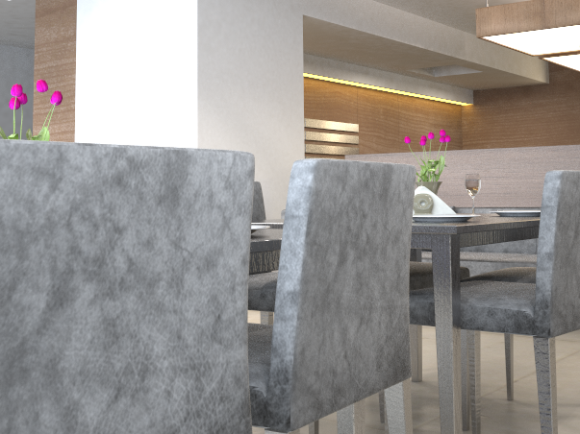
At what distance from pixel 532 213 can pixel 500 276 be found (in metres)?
0.25

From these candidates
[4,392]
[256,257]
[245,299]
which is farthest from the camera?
[256,257]

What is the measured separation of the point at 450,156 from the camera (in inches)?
228

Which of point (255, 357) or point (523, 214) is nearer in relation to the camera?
point (255, 357)

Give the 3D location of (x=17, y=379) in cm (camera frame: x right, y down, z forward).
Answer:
(-25, 15, 82)

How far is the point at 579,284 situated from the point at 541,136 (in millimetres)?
9756

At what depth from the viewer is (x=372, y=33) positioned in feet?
25.0

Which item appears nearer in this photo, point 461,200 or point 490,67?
point 461,200

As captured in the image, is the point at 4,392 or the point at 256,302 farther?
the point at 256,302

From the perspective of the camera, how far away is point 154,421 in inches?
37.1

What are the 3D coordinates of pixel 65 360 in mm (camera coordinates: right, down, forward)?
(-219, 139, 854)

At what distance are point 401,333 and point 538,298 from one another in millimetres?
596

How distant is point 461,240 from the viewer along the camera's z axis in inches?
83.2

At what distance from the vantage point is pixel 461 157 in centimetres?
574

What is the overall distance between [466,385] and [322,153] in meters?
6.68

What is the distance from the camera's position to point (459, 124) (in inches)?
472

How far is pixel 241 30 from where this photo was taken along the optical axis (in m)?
6.14

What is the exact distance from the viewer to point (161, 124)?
235 inches

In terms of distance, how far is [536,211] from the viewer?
2713 mm

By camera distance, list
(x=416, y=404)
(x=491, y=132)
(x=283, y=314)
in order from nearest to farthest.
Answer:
(x=283, y=314)
(x=416, y=404)
(x=491, y=132)

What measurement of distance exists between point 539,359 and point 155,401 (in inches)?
50.0

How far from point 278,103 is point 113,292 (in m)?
5.70

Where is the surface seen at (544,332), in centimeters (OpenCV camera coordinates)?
(58, 26, 198)
